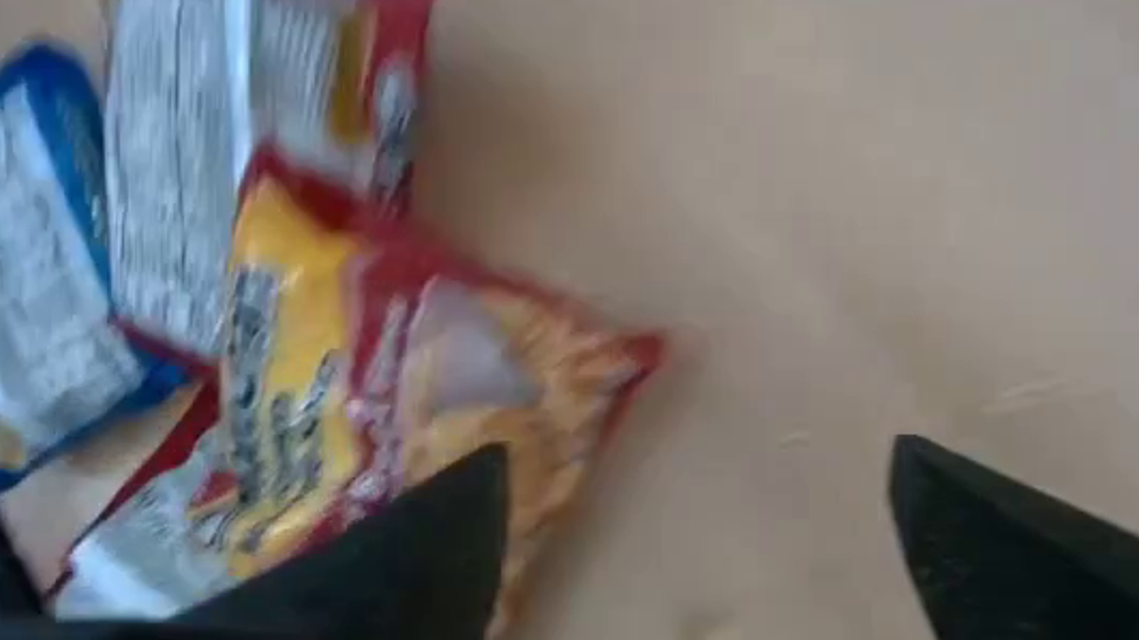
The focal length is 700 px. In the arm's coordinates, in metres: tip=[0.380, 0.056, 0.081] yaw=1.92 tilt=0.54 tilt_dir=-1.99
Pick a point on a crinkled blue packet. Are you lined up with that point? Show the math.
Crinkled blue packet: pixel (50, 371)
Where the gripper would land: (799, 428)
Error right in the image ≈ -0.261 m
Error up in the image ≈ 0.014 m
Image right, in the arm's axes = (cos(yaw), sin(yaw)) = (cos(1.92), sin(1.92)) = (-0.342, 0.940)
Image up, in the arm's axes = (-sin(yaw), cos(yaw)) = (-0.940, -0.342)
Move = error right * image right + error up * image up = -0.261 * (-0.342, 0.940) + 0.014 * (-0.940, -0.342) = (0.076, -0.250) m
Goal = tip + move = (0.380, 0.056) + (0.076, -0.250) = (0.456, -0.194) m
Distance to move = sqrt(0.076^2 + (-0.250)^2) = 0.261 m
Lined up (within 0.02 m)? 0.261 >= 0.02, so no
